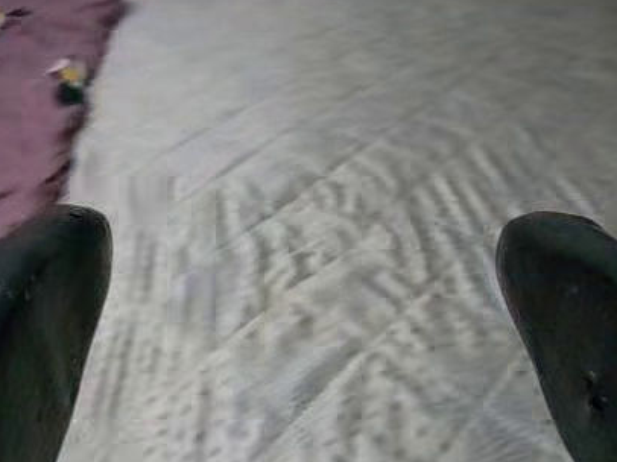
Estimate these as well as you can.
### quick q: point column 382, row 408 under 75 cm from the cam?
yes

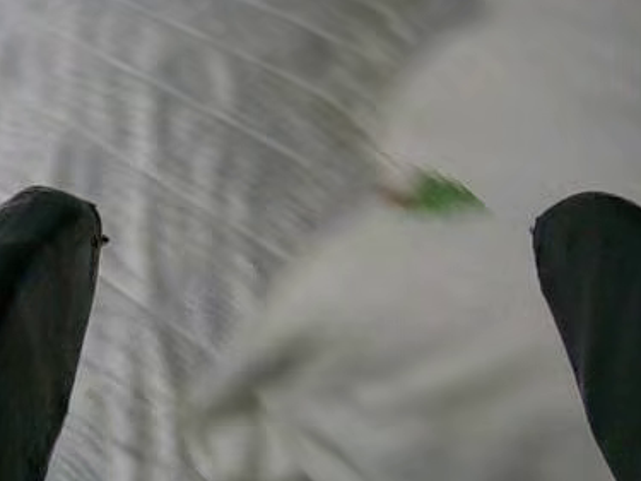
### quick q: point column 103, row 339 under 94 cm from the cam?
yes

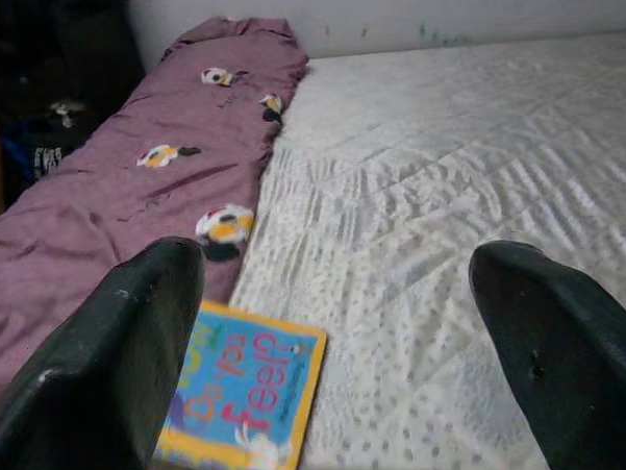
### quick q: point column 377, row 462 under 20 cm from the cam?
no

